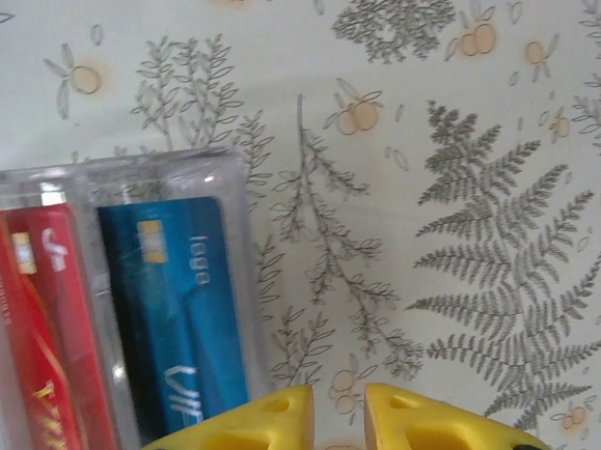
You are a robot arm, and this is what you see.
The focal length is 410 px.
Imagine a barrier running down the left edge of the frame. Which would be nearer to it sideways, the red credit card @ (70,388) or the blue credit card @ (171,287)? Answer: The red credit card.
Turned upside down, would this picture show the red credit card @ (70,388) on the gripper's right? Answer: Yes.
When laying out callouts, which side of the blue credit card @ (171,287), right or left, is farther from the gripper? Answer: Left.
